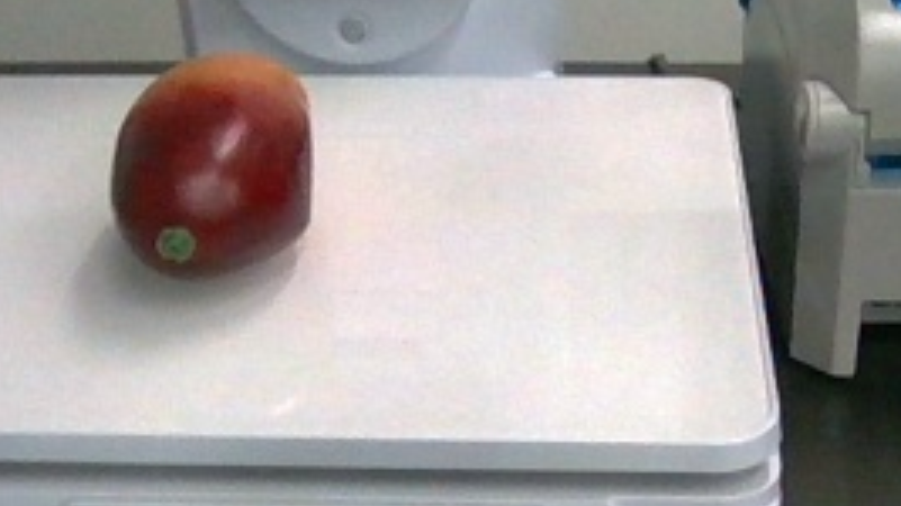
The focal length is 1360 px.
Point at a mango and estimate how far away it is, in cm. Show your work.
Pixel: (210, 160)
Endpoints: (113, 163), (312, 163)
Size in the image = 312 - 113 = 199 px
True size: about 5.9 cm
Depth = focal length * true size / size in the image = 1360 * 5.9 / 199 = 40.3 cm
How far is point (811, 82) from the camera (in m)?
0.498
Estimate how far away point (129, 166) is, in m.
0.406
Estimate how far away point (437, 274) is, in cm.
43.5
